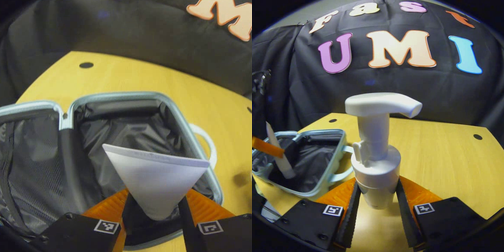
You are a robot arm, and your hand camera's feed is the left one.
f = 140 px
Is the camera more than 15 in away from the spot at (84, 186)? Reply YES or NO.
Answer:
NO.
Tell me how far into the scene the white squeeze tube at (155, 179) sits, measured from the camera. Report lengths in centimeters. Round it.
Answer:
8 cm.
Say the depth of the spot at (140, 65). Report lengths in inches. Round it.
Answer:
22 in.
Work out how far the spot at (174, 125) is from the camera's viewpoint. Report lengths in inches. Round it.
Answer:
11 in.
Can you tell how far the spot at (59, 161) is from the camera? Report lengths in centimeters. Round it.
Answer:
19 cm.
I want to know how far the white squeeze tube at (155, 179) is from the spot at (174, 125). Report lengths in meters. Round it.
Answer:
0.23 m.
